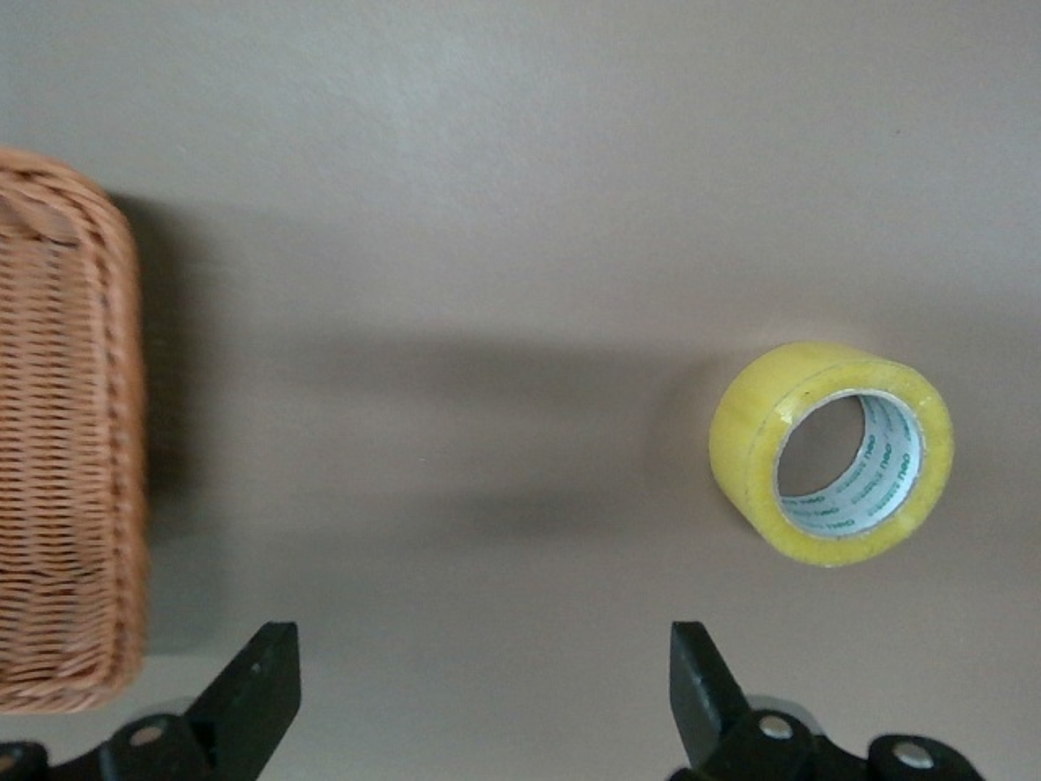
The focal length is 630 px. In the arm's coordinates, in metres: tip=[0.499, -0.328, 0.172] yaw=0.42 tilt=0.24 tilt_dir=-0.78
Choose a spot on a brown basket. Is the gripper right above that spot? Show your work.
Brown basket: at (64, 440)
Spot straight below the gripper: (475, 415)
Offset right in the image ≈ -0.202 m
Offset up in the image ≈ 0.001 m
Image right, in the arm's axes = (cos(yaw), sin(yaw)) = (cos(0.42), sin(0.42)) = (0.913, 0.408)
Image up, in the arm's axes = (-sin(yaw), cos(yaw)) = (-0.408, 0.913)
Move = offset right × image right + offset up × image up = -0.202 × (0.913, 0.408) + 0.001 × (-0.408, 0.913) = (-0.185, -0.082) m
Target = tip + move = (0.499, -0.328) + (-0.185, -0.082) = (0.314, -0.410) m
Distance to move = √((-0.185)² + (-0.082)²) = 0.202 m
Lined up (within 0.02 m)? 0.202 ≥ 0.02, so no
